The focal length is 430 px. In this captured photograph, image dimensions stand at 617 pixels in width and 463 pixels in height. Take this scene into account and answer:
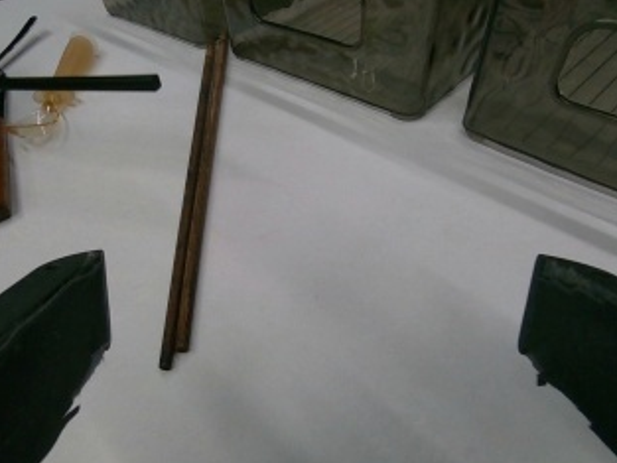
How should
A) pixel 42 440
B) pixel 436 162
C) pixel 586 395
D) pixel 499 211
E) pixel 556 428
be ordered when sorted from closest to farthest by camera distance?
pixel 42 440 → pixel 586 395 → pixel 556 428 → pixel 499 211 → pixel 436 162

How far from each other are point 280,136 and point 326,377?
13.3 cm

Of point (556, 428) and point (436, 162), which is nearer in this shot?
point (556, 428)

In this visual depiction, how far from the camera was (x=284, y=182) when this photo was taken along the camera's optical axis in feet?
0.668

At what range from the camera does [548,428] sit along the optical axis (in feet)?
0.409

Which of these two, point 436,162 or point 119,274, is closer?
point 119,274

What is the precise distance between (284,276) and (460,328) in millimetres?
64

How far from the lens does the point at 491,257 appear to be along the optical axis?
0.543ft

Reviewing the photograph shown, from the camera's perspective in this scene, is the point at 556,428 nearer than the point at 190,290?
Yes

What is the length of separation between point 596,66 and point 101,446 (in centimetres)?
29.1

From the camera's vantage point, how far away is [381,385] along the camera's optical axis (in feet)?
0.445

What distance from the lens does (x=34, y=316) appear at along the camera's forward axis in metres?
0.056

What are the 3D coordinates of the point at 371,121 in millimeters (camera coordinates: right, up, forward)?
(33, 58, 230)

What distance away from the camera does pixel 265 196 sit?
19.8 cm

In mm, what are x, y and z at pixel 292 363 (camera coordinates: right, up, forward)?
(-5, -44, 142)

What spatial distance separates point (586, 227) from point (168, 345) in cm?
16.2

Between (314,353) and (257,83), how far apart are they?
7.31 inches

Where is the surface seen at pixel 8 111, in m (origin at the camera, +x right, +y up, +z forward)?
(-0.206, 0.083, 0.276)

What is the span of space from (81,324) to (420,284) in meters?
0.120

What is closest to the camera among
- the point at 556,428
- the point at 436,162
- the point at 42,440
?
the point at 42,440

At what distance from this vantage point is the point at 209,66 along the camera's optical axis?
0.284 metres

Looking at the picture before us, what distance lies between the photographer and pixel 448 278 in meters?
0.160

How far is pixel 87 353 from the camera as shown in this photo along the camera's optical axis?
70 millimetres
